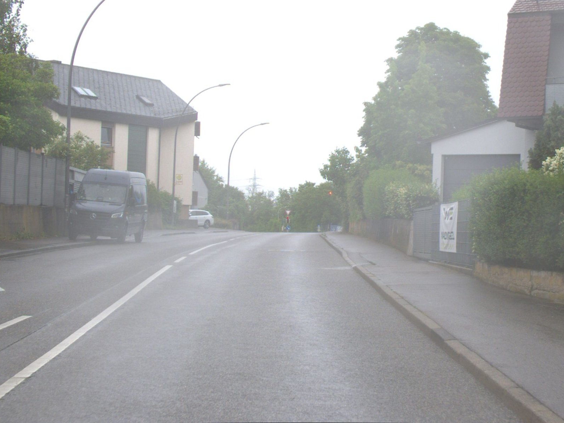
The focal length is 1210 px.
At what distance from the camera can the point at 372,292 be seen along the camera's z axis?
2024 cm

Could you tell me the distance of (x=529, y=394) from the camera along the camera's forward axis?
29.5 feet

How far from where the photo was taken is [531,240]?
17428 mm

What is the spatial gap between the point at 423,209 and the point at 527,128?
24.2 ft

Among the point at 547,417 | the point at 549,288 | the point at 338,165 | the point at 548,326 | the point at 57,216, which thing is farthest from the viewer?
the point at 338,165

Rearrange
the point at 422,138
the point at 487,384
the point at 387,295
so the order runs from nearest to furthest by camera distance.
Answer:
the point at 487,384
the point at 387,295
the point at 422,138

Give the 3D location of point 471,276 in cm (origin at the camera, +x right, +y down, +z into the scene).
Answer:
(352, 119, 2233)

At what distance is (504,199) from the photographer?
61.1 ft

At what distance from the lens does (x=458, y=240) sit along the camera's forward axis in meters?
24.4

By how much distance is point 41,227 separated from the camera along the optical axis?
134 ft

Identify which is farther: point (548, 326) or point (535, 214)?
point (535, 214)

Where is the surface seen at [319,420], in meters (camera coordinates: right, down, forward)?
(0.26, 1.44, 8.38)

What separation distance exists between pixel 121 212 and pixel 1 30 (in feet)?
38.5

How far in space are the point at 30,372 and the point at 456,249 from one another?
50.2 feet

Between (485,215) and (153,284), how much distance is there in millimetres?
5850

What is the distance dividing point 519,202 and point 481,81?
164ft

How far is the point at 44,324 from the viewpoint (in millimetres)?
14684

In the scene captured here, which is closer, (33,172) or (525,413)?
(525,413)

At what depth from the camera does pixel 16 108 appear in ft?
128

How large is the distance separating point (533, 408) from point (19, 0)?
50.1 meters

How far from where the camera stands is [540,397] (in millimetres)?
8866

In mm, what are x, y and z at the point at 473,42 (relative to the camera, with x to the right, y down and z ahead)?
(10802, -9454, 68033)

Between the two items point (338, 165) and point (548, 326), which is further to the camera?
point (338, 165)
